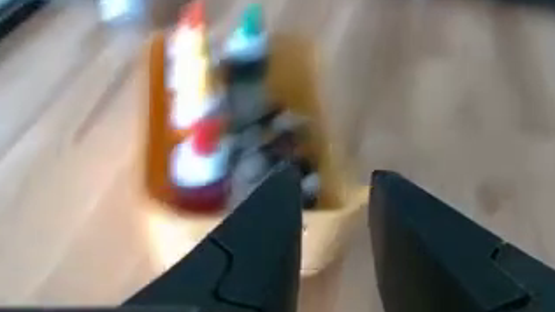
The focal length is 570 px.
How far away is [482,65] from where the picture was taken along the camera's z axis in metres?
0.616

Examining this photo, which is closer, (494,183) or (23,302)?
(23,302)

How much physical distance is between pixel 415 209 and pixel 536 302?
2.8 centimetres

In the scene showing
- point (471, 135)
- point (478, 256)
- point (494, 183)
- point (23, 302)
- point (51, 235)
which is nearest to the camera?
point (478, 256)

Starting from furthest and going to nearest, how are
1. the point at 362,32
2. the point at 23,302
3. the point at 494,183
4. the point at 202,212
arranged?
the point at 362,32, the point at 494,183, the point at 23,302, the point at 202,212

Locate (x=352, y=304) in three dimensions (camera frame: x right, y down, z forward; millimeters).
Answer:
(48, 95, 376)

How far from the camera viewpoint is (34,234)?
0.394 metres

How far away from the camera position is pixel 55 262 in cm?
37.9

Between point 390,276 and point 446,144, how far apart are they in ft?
1.433

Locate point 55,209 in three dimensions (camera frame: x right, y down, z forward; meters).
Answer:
(-0.157, 0.037, 0.411)

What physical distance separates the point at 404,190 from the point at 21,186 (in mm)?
390

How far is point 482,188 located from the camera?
47.0 cm

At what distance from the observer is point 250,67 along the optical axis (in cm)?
43.1

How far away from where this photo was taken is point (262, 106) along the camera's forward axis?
17.63 inches

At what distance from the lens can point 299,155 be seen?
463 mm

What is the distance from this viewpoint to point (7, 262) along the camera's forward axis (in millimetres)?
376

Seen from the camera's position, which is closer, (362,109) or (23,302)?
(23,302)

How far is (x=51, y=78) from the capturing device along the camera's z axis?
1.718ft

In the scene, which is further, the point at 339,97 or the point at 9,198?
the point at 339,97

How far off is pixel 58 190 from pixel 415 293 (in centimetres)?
38.7

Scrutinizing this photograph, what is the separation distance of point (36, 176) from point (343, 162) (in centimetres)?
24.0

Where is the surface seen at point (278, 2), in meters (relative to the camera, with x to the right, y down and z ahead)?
(0.001, -0.188, 0.680)

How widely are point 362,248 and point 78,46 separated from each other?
35.1 cm
